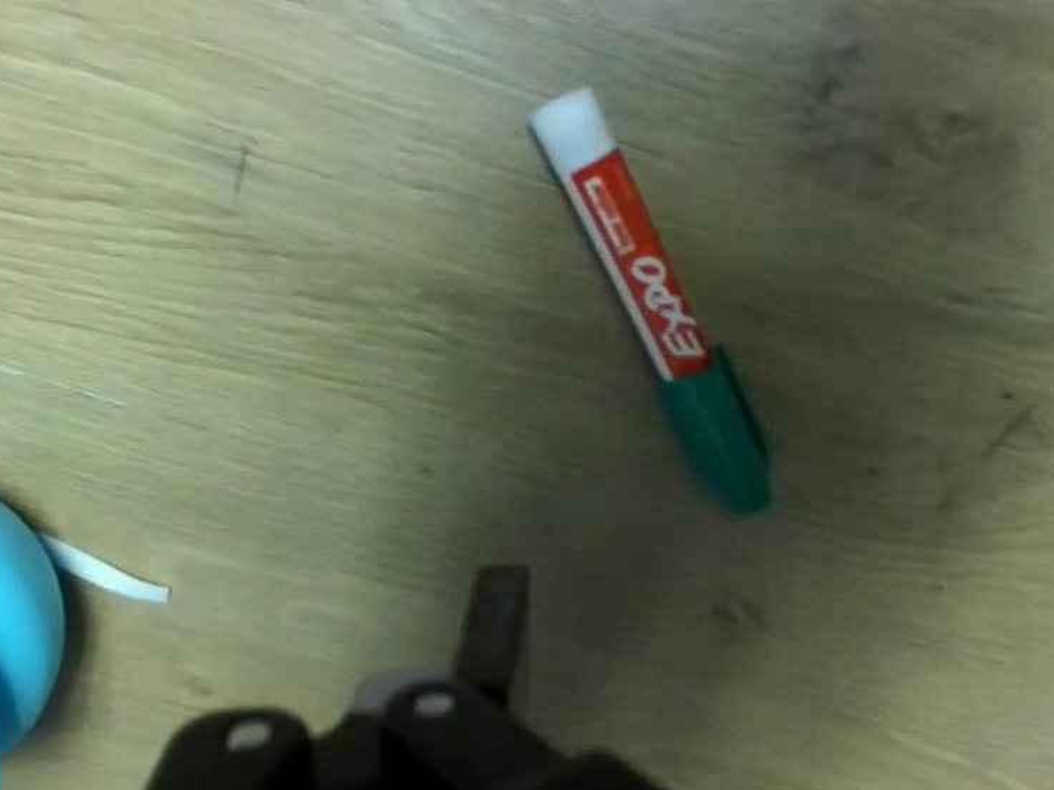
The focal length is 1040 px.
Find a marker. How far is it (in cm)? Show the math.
Pixel: (700, 386)
Edge pixels: (561, 96), (757, 511)
Size in the image = √((757 - 561)² + (511 - 96)²) = 459 px
True size ≈ 13.4 cm
Depth = focal length · true size / size in the image = 1040 · 13.4 / 459 = 30.4 cm
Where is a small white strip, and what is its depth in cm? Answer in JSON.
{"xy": [73, 560], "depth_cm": 34.2}
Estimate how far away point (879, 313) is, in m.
0.312
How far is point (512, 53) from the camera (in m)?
0.281
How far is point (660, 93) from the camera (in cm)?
28.5
